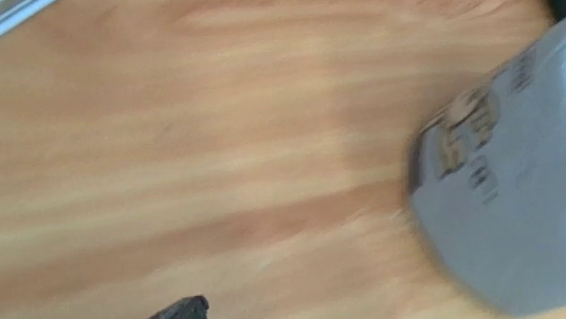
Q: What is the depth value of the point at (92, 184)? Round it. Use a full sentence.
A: The distance from the camera to the point at (92, 184) is 27cm.
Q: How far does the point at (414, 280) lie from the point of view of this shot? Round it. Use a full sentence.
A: Measured from the camera, the point at (414, 280) is 30cm away.
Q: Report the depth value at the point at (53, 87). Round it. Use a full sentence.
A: In camera coordinates, the point at (53, 87) has a depth of 27cm.
